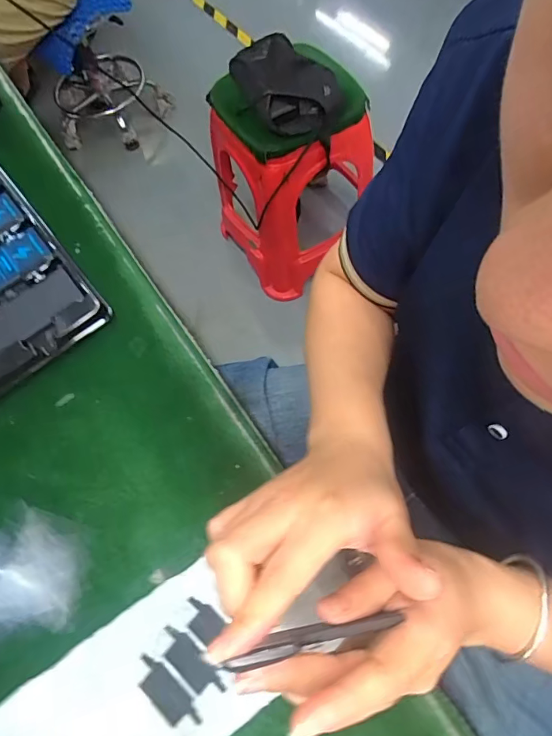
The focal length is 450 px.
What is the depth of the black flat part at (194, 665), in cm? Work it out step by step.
Endpoints: (166, 627), (222, 692)
Physical size ≈ 5.3 cm
Size in pixels = sqrt((222 - 166)^2 + (692 - 627)^2) = 86 px
Distance from the camera = focal length * physical size / size in pixels = 450 * 5.3 / 86 = 27.7 cm
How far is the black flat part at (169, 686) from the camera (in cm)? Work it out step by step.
Endpoints: (142, 655), (198, 724)
Physical size ≈ 5.4 cm
Size in pixels = sqrt((198 - 142)^2 + (724 - 655)^2) = 89 px
Distance from the camera = focal length * physical size / size in pixels = 450 * 5.4 / 89 = 27.3 cm
